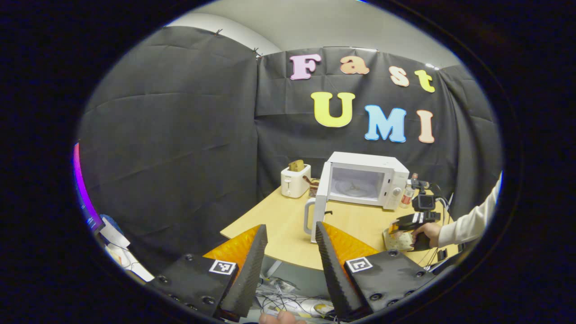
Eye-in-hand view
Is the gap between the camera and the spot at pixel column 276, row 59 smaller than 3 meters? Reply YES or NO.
YES

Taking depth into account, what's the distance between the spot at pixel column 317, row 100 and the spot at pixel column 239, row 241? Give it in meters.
About 1.215 meters

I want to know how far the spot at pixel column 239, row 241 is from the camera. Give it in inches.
About 4.0 inches

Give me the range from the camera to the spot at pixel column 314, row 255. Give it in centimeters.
About 41.8 centimeters

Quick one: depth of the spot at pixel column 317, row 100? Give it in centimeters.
About 106.8 centimeters

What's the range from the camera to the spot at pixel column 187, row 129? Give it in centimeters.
About 68.3 centimeters

